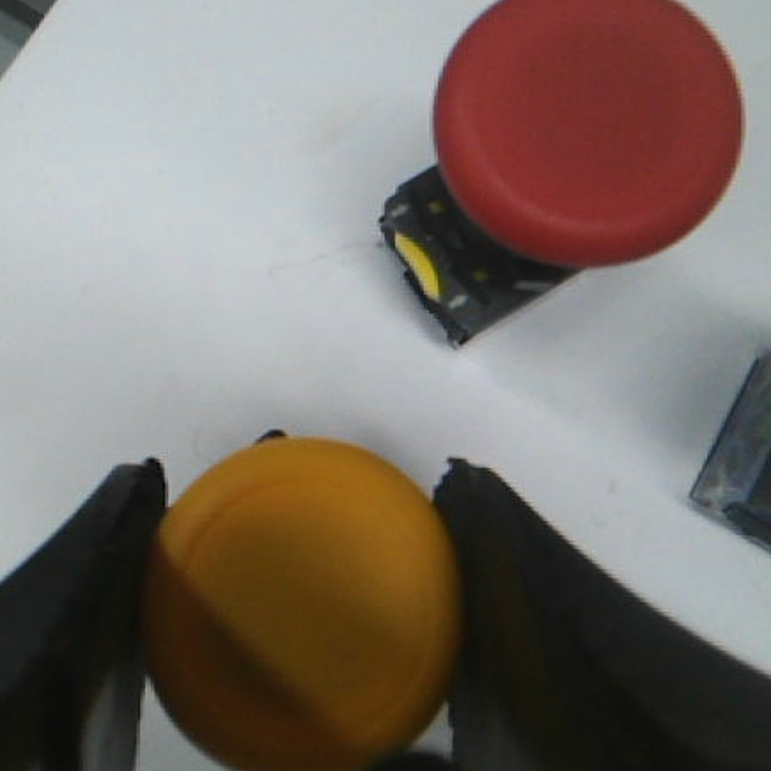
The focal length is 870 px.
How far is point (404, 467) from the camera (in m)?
0.18
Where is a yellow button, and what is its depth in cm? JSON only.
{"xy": [302, 605], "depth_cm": 10.2}
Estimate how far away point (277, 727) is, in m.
0.10
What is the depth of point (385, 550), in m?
0.10
